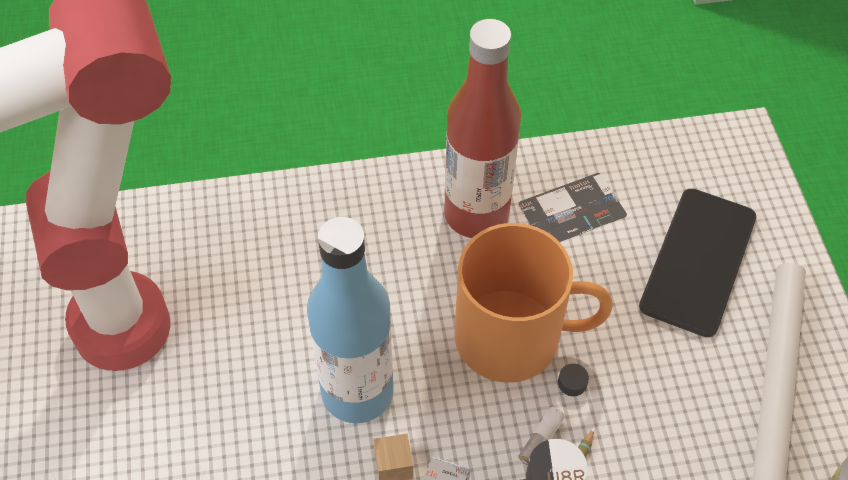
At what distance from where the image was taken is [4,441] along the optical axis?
893 millimetres

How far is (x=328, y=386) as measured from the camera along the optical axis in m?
0.861

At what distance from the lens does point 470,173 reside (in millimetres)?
922

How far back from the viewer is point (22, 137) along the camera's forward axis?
6.707ft

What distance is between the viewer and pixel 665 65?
7.042 feet

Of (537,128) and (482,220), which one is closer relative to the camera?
(482,220)

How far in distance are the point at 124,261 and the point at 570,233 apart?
1.308 feet

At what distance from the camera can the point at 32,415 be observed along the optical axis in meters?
0.906

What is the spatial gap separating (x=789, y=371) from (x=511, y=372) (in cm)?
22.5

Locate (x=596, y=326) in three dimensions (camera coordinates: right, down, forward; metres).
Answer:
(0.141, 0.071, 0.913)

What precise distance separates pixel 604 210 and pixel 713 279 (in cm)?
11.7

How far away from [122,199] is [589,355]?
44.5 centimetres

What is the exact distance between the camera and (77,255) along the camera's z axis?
2.591 ft

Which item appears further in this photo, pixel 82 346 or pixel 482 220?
pixel 482 220

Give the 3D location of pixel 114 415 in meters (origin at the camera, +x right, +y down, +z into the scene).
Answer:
(-0.251, 0.143, 0.906)

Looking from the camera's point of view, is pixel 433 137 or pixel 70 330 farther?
pixel 433 137

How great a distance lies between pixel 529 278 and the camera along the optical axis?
0.940 metres
